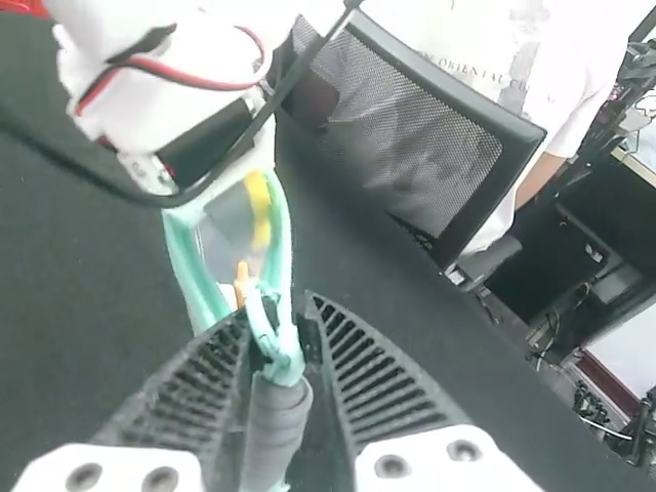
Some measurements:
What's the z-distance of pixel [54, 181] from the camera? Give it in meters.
0.417
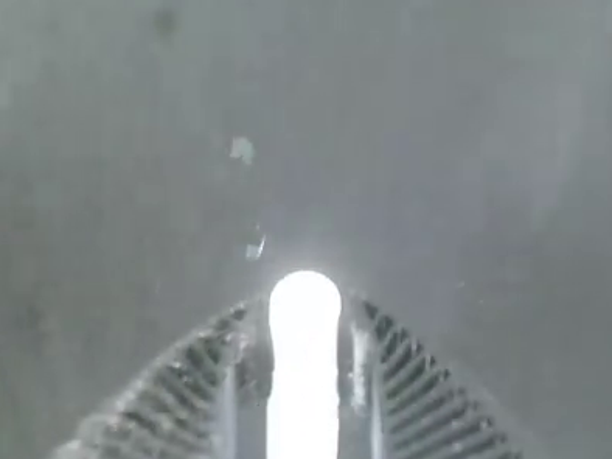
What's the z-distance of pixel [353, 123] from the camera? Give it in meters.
0.249
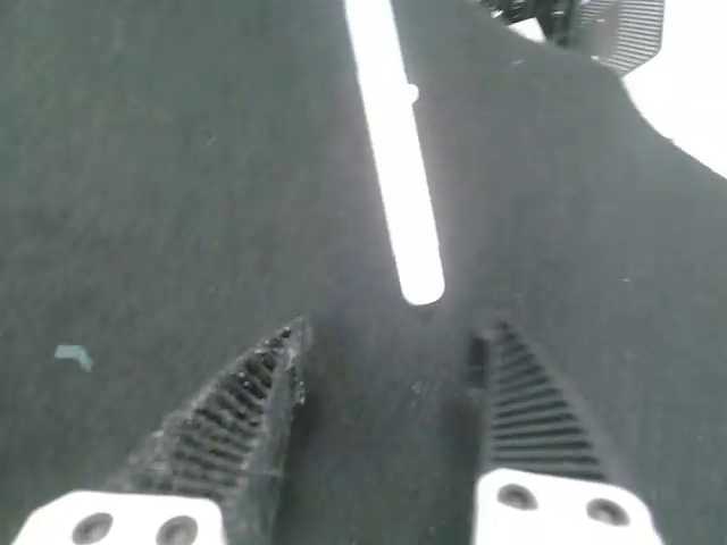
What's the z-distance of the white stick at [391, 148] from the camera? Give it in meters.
0.158
